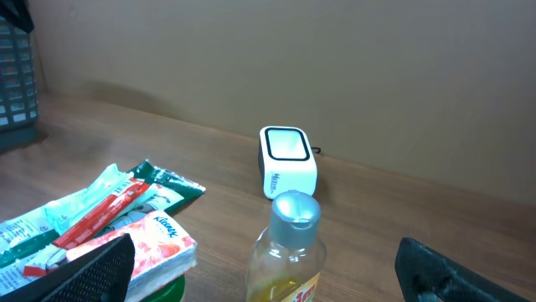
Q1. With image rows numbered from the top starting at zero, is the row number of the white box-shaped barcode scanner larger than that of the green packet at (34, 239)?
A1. no

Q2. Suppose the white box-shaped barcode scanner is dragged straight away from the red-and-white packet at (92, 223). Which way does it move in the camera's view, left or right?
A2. right

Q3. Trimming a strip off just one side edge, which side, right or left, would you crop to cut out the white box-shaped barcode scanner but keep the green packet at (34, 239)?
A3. right

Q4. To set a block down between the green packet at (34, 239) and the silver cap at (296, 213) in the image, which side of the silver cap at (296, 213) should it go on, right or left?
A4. left

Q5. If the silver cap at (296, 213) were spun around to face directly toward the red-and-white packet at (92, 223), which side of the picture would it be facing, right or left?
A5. left

